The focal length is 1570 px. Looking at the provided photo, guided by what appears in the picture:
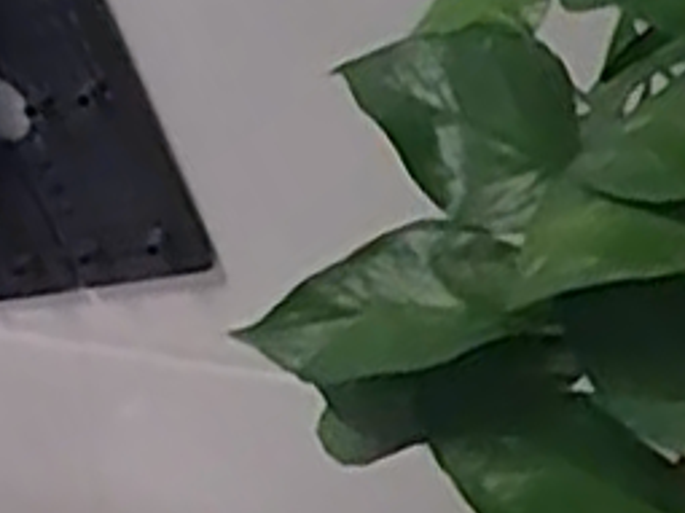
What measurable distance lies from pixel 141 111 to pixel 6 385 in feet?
0.928

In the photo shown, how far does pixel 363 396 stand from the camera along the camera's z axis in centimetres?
52.0

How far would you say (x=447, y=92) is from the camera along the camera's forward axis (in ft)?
1.725

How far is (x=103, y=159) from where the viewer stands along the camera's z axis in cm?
92.6

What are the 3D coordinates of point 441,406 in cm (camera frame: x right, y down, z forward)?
(3.1, 4.8, 50.7)

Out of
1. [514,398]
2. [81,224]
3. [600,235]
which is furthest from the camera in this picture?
[81,224]

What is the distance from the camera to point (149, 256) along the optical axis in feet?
3.164

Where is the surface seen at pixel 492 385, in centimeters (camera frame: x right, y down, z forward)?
(4.6, 4.0, 50.3)

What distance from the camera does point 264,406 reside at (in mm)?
1044

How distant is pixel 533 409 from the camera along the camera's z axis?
49.8 centimetres

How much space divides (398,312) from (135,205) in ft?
1.532

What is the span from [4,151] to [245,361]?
0.211 m

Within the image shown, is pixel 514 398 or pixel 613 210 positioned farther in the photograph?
pixel 514 398

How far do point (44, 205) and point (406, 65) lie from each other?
1.523 feet

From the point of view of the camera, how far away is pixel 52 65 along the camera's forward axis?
0.886 m

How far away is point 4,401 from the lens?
1098mm

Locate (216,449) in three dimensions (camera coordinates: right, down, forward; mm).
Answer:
(-86, 133, 1076)

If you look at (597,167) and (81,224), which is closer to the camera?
(597,167)

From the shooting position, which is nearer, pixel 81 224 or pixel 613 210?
pixel 613 210

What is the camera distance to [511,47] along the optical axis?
20.14 inches

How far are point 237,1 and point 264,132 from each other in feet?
0.269

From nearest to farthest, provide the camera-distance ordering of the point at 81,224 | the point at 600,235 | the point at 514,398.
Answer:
the point at 600,235, the point at 514,398, the point at 81,224

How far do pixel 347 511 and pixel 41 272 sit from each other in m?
0.272
